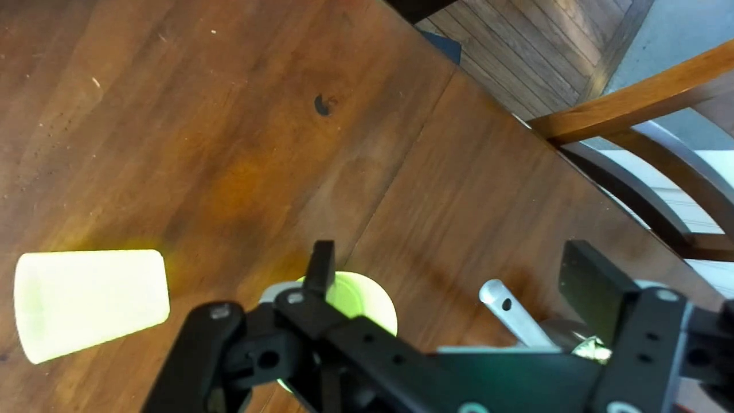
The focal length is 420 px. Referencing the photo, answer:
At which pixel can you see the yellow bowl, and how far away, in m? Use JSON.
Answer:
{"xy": [374, 300], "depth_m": 0.397}

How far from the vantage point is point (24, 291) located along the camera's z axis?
0.276m

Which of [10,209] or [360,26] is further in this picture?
[360,26]

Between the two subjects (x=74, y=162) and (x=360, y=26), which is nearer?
(x=74, y=162)

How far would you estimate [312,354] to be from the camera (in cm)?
10.1

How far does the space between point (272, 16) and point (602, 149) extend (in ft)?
1.568

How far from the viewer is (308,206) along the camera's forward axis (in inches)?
15.64

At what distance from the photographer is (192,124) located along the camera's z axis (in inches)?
13.93

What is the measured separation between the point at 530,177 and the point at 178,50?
38.3cm

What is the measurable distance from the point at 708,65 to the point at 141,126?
1.570 ft

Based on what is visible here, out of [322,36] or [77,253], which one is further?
[322,36]

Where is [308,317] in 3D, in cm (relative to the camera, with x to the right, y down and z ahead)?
(-1.6, 2.7, 10.7)

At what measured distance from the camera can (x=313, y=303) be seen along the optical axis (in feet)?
0.373

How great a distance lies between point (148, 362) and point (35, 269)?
4.96 inches

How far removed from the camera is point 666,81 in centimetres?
39.4

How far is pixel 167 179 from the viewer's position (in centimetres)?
35.2

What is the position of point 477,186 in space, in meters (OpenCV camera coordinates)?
(0.118, -0.026, 0.461)

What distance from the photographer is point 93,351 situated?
13.69 inches
